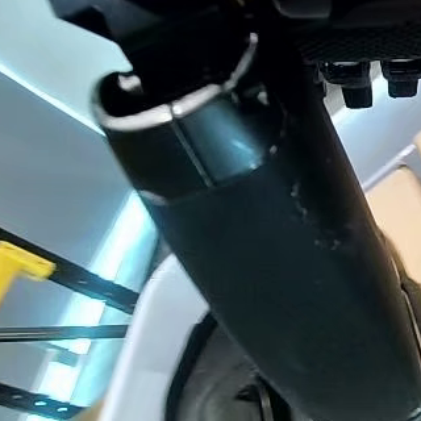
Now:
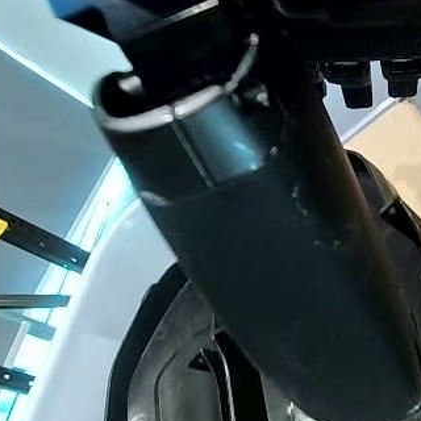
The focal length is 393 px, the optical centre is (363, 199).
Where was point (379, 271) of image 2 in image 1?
on the gripper
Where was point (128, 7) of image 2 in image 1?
on the gripper
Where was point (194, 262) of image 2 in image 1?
on the gripper
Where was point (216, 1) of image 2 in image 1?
on the gripper
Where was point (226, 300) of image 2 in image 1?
on the gripper
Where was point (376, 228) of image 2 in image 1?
on the gripper
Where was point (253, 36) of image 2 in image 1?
on the gripper
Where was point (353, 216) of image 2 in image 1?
on the gripper
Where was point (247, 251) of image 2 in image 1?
on the gripper
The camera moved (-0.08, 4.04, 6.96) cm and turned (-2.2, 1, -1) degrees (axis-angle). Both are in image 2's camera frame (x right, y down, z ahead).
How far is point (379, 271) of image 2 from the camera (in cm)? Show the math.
Match in image 1: it moves with the camera, so can't triangulate
Estimated depth ≈ 7.4 cm
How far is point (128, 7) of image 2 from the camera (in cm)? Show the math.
Match in image 1: it moves with the camera, so can't triangulate
Estimated depth ≈ 5.0 cm
